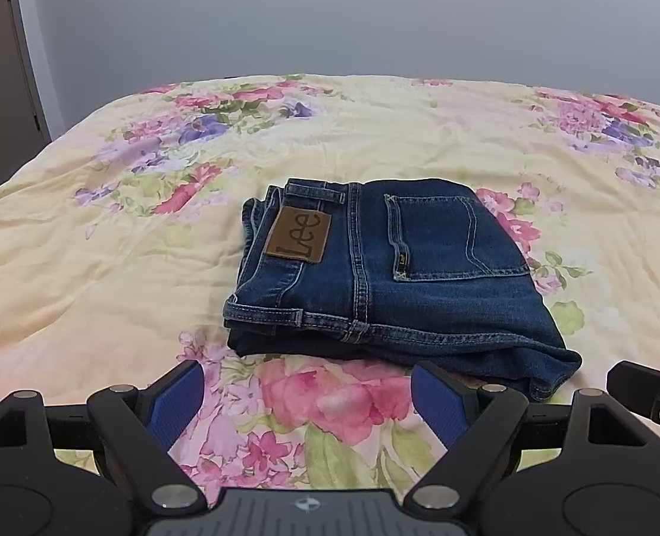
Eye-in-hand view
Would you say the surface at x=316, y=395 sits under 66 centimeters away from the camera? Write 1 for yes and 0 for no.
1

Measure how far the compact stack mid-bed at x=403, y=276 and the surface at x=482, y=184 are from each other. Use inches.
About 10.8 inches, straight-line.

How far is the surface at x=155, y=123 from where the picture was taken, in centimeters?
The depth is 76.5 centimeters.

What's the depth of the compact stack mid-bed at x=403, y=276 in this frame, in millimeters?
Approximately 352 millimeters.

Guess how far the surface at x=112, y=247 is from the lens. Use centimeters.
Somewhere near 45.3 centimeters.

